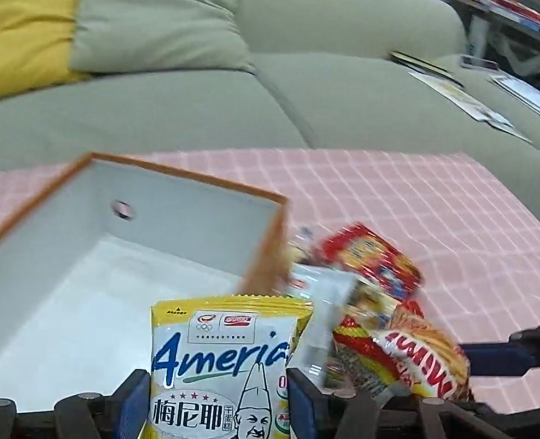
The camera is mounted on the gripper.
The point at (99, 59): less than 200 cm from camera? yep
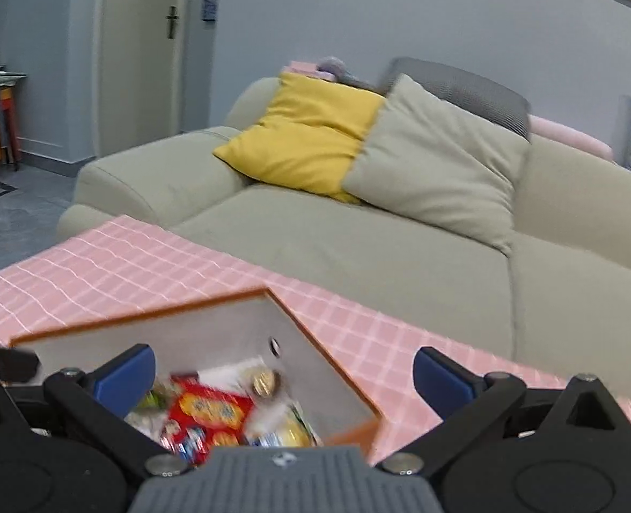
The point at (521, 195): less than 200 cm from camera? yep
